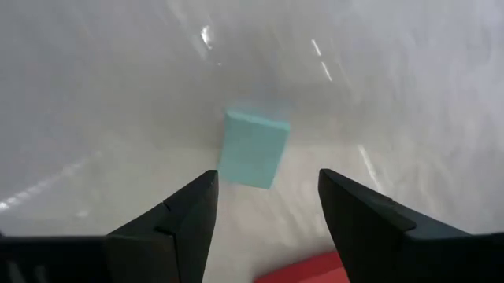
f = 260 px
<question>Horizontally in the frame, is the red block seen at (307, 271) to the right or left of the hand?</question>
<answer>right</answer>
<question>where is the red block seen at (307, 271) relative to the mint-teal block seen at (252, 148) in camera left/right, up/down, forward/back terms?</question>
<answer>33 millimetres to the right, 74 millimetres down and 19 millimetres forward</answer>
